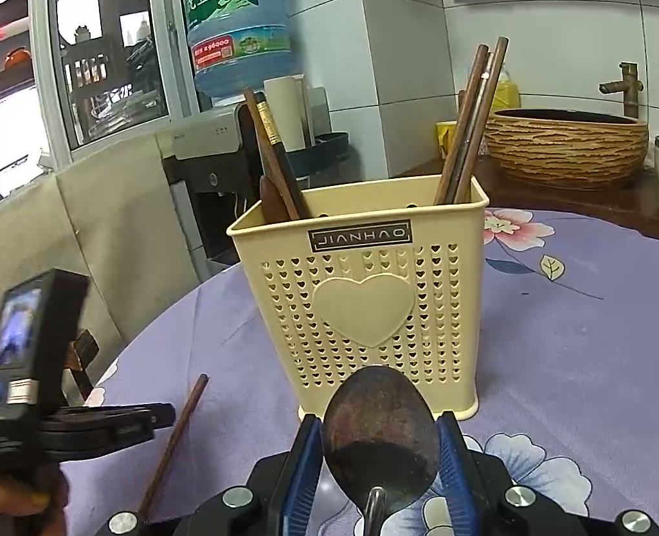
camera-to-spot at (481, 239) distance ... 19.4cm
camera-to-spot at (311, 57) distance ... 94.1cm
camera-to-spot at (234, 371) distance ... 35.6cm
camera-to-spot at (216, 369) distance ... 36.5cm
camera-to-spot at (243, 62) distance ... 83.2cm
